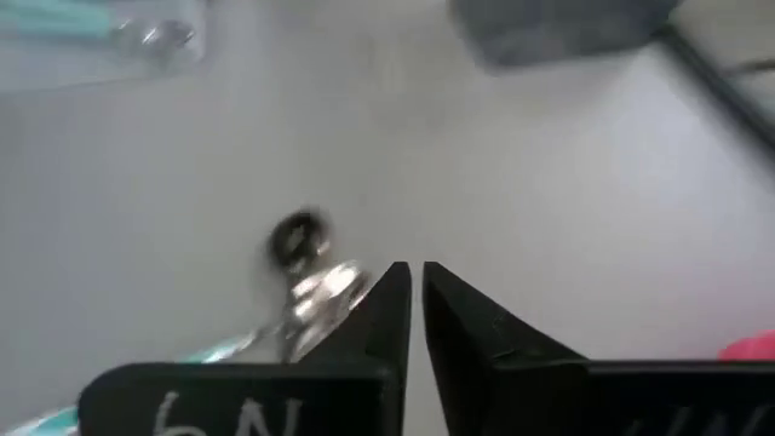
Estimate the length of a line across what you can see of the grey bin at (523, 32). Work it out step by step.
True span: about 17.3 cm
Edge pixels: (464, 33), (653, 33)
Span in pixels = 653 - 464 = 189 px
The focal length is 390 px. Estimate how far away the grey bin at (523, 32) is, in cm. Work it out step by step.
Distance from the camera = focal length * true span / span in pixels = 390 * 17.3 / 189 = 35.7 cm
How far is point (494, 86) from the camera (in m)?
0.35
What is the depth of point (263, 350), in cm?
22.8
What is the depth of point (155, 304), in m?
0.24
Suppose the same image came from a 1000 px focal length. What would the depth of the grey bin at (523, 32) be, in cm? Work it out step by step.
Distance from the camera = focal length * true span / span in pixels = 1000 * 17.3 / 189 = 91.5 cm
